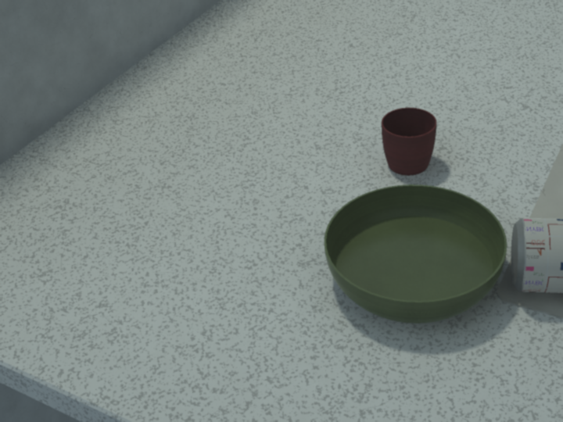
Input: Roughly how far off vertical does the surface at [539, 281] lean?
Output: Roughly 4 deg
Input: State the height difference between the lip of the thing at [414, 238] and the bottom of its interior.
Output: Roughly 2.5 cm
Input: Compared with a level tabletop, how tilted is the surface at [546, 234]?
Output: Roughly 16 deg
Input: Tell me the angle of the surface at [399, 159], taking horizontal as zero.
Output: Roughly 82 deg
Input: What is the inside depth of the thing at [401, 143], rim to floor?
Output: Roughly 4.1 cm
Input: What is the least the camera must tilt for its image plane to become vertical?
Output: Roughly 38 deg
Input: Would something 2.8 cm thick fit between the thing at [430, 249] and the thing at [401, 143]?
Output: Yes
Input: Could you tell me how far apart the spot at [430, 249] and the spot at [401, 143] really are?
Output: Roughly 10.9 cm
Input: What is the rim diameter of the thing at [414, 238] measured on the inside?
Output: Roughly 13.0 cm
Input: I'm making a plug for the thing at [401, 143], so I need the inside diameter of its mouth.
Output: Roughly 4.4 cm
